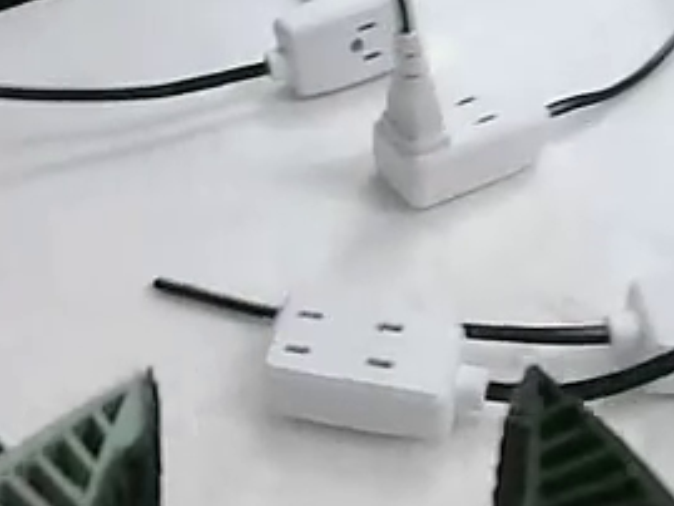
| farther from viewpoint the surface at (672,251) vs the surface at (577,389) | The surface at (672,251). |
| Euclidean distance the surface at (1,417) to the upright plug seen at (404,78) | 6.0 inches. |
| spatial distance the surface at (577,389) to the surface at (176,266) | 5.0 inches. |
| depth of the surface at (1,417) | 12.1 inches. |
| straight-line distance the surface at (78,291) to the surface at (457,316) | 4.5 inches. |
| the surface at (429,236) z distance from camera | 13.7 inches. |
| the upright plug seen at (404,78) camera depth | 13.4 inches. |
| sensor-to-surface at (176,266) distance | 13.7 inches. |
